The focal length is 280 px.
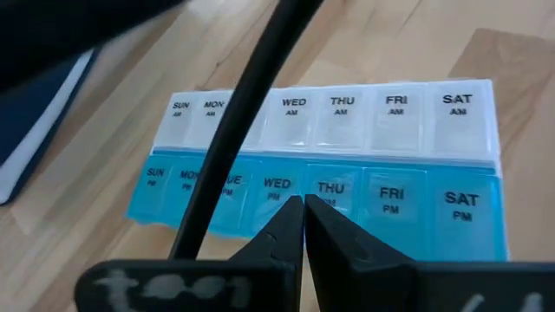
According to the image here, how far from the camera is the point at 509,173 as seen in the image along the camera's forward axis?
0.14 meters

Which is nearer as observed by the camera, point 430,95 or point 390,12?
point 430,95

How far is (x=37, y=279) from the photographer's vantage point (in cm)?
21.1

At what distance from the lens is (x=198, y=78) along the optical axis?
24.5 cm

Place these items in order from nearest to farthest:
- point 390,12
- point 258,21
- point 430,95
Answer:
point 430,95 < point 390,12 < point 258,21

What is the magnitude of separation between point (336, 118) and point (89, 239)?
7.98 inches

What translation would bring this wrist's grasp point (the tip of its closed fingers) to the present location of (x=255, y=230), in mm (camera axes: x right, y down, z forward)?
(-21, 15, 22)

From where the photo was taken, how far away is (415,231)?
0.11m

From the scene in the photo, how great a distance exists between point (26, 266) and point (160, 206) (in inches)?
6.30

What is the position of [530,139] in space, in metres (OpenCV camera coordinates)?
(0.129, -0.010, 0.143)

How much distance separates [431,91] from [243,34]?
0.18 metres

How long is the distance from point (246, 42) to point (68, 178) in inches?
7.85

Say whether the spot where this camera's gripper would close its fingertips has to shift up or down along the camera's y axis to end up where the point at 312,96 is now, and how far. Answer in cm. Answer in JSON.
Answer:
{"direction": "up", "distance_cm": 5.3}

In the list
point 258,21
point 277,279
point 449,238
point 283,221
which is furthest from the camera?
point 258,21

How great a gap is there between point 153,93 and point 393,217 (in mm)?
232

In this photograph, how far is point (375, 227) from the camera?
0.376 ft

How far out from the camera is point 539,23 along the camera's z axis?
6.53 inches

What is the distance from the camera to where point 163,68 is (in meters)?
0.27

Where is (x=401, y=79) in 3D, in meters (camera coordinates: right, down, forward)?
(0.079, -0.052, 0.181)

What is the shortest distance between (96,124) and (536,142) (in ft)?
1.08

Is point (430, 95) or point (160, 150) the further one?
point (160, 150)

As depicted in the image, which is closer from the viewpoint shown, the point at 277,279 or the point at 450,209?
the point at 277,279

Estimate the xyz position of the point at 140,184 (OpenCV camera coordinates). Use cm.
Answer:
(-8.3, 1.5, 16.7)

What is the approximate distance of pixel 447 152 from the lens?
118mm

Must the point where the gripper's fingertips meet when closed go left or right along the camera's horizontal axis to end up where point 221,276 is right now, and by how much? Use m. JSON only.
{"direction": "left", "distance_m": 0.017}

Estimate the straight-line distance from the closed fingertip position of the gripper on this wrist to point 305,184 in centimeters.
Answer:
2.4

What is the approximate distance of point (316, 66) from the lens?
20.8 cm
